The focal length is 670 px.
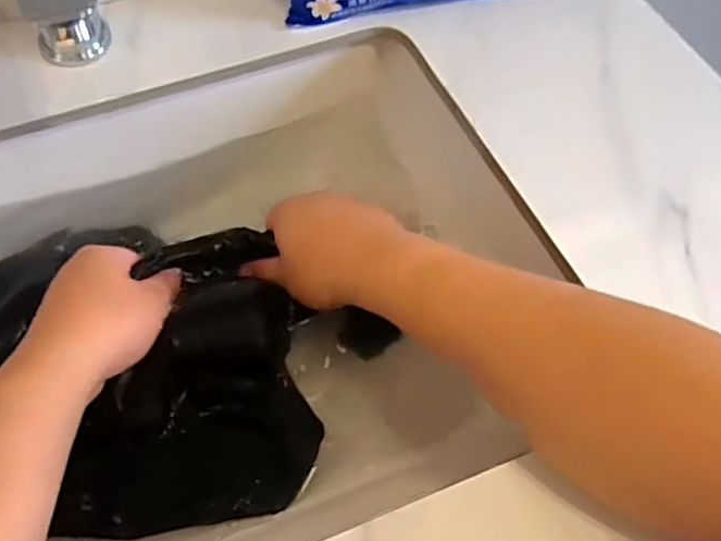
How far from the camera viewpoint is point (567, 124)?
449mm

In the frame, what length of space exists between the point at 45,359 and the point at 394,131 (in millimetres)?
299

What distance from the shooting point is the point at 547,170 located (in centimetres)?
42.9

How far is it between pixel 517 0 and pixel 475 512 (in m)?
0.361

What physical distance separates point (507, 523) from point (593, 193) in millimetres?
207

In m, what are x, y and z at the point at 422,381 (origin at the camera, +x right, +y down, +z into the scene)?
(0.039, 0.071, 0.434)

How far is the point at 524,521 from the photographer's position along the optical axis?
32.1 cm

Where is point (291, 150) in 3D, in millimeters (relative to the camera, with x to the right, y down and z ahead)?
(-56, -97, 539)

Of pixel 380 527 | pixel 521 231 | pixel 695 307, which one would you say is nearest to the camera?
pixel 380 527

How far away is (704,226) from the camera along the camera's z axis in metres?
0.413

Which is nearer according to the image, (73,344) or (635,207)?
(73,344)

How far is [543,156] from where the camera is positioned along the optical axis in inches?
17.03

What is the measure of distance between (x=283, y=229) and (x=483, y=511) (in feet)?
0.650

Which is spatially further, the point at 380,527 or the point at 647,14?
the point at 647,14

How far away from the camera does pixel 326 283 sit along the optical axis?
1.299 ft

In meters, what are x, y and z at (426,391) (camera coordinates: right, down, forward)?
(0.041, 0.077, 0.432)

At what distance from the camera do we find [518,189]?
1.371 feet

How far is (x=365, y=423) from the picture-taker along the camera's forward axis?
1.405 ft

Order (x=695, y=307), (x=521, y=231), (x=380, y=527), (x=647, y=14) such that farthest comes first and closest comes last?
(x=647, y=14), (x=521, y=231), (x=695, y=307), (x=380, y=527)

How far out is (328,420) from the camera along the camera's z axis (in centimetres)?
42.7

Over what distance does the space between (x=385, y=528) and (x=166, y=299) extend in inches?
7.55

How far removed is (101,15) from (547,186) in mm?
321

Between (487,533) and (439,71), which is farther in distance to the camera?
(439,71)
